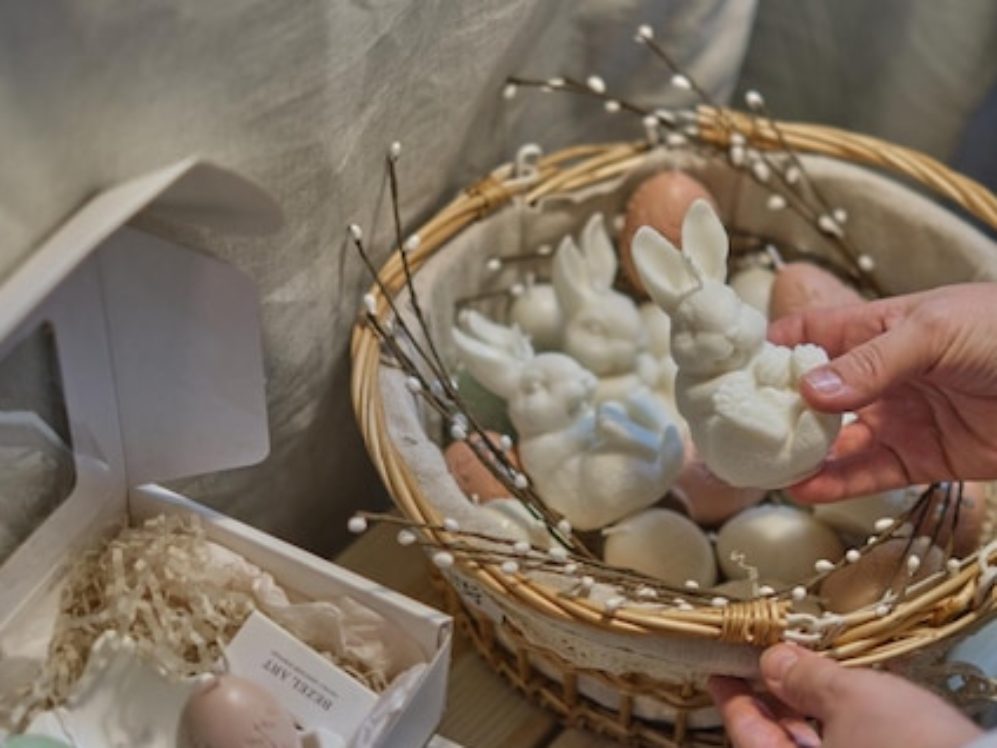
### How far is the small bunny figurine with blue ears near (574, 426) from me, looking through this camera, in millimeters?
It's roughly 1048 millimeters from the lens.

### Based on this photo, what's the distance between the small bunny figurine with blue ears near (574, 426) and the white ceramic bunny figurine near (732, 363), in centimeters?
roughly 10.1 centimeters

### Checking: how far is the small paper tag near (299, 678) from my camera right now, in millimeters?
Looks like 937 millimeters.

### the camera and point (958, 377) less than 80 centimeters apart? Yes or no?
no

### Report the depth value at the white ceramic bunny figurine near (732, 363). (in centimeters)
Approximately 98.1 centimeters.

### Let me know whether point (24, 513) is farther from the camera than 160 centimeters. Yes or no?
no

